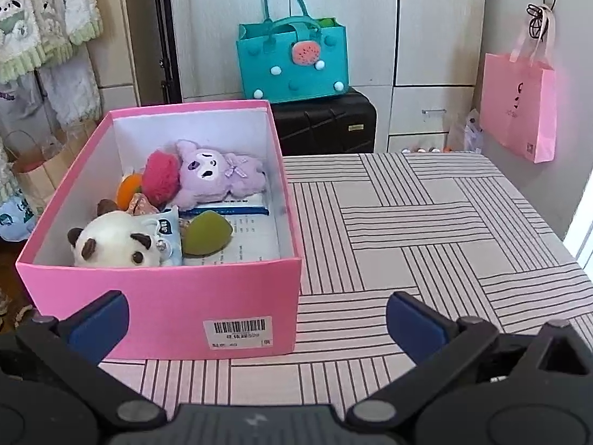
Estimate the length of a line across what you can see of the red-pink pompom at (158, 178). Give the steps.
True size ≈ 4.4 cm
Edge pixels: (142, 178), (179, 178)
Size in pixels = 179 − 142 = 37 px
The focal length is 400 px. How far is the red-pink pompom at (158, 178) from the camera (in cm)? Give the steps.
Depth = focal length × true size ÷ size in pixels = 400 × 4.4 ÷ 37 = 47.6 cm
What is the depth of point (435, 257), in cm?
39.8
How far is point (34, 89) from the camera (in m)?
1.24
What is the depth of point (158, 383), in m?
0.29
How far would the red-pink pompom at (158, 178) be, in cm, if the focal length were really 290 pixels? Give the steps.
Depth = focal length × true size ÷ size in pixels = 290 × 4.4 ÷ 37 = 34.5 cm
